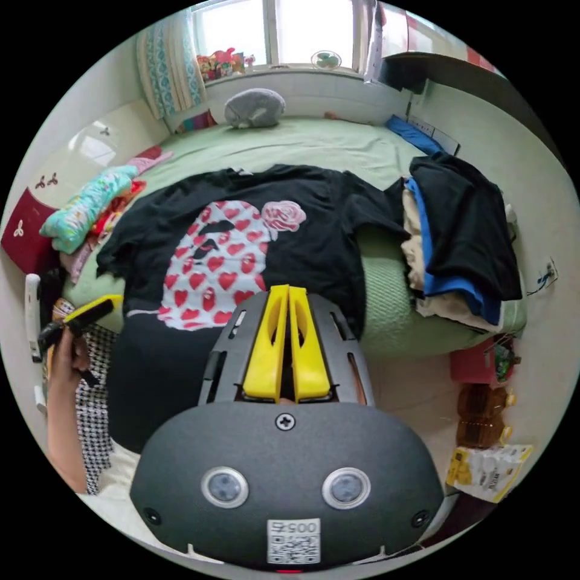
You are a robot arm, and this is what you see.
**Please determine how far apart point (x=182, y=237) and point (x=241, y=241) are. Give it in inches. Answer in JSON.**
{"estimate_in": 6.5}

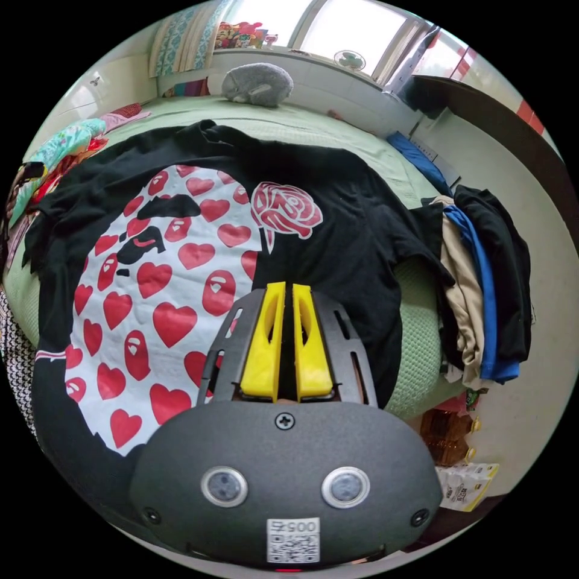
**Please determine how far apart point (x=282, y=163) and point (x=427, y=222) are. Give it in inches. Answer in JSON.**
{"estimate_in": 10.7}

